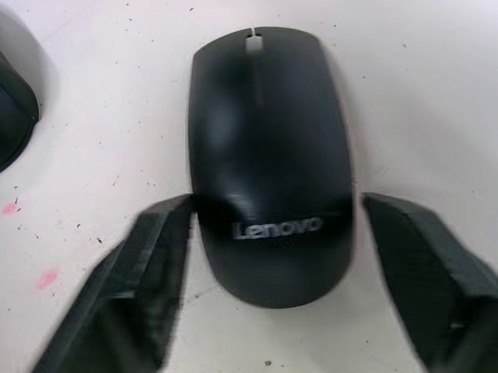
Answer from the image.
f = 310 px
Query: Find the true width of the mouse @ (268, 149). Use inches. Reply in plain English.
Result: Looks like 2.2 in.
Query: Along its longest axis, how long is the mouse @ (268, 149) in inches? Reply in plain English.
Result: 4.2 in.
